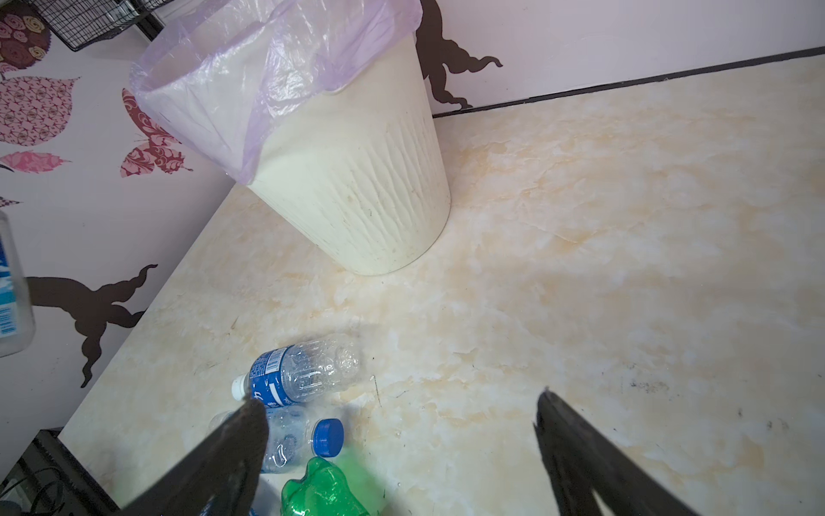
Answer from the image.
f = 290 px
Q: Lining up with the green bottle — what's the left/right and up/down move for the gripper (cm)?
A: About 7.3 cm left and 22.6 cm down.
Q: How far forward, along the gripper's axis, is the green bottle from the tips of the jaws (cm)?
A: Estimated 8.0 cm.
